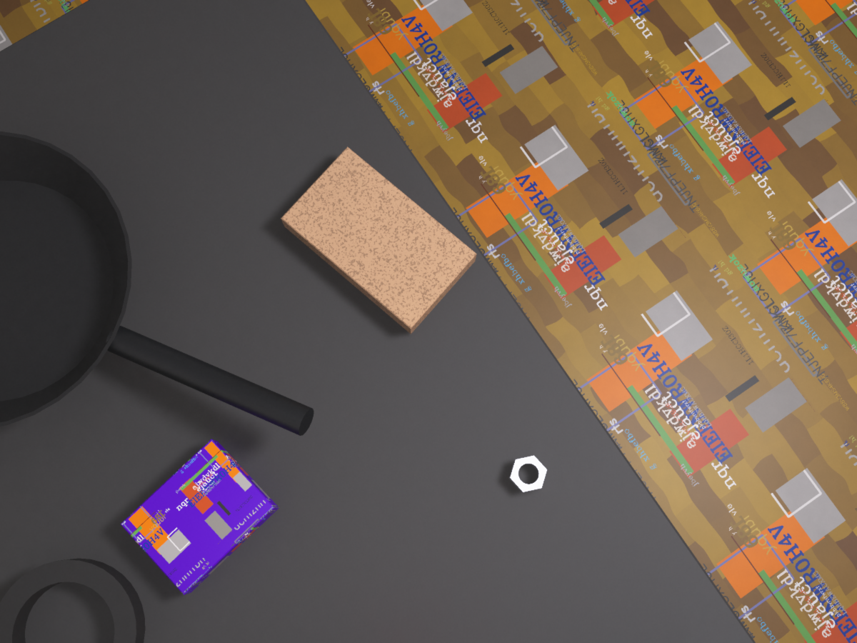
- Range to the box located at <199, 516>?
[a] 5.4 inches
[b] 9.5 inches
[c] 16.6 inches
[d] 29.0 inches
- d
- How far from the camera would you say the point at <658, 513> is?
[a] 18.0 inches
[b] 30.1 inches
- b
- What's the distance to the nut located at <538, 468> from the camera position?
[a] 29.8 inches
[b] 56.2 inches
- a
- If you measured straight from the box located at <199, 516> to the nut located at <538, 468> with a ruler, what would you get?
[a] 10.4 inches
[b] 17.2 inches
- a
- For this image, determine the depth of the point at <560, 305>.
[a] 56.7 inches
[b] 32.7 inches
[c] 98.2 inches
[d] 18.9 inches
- a
